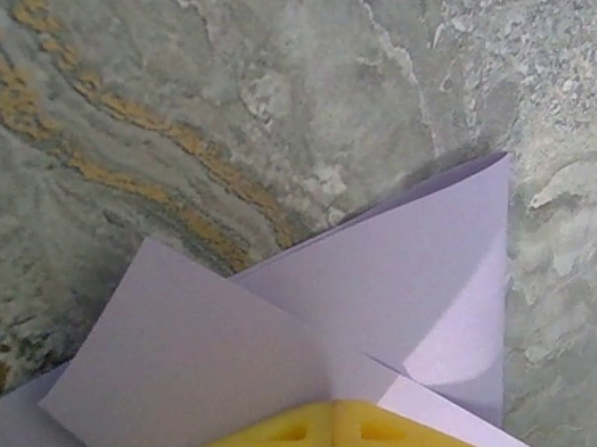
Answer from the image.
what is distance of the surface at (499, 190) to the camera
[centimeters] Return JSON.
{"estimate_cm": 10.9}

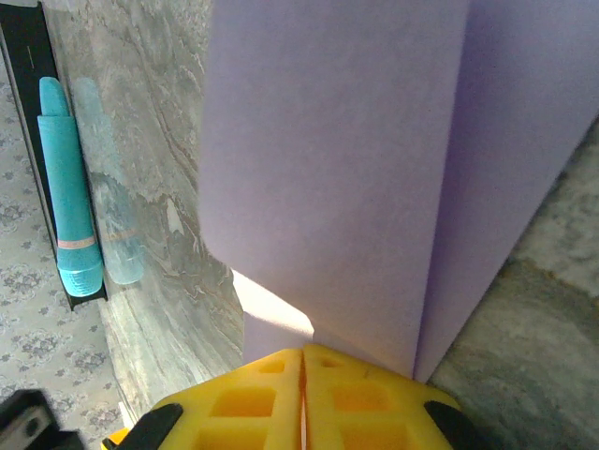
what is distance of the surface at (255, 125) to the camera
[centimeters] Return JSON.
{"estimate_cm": 9.6}

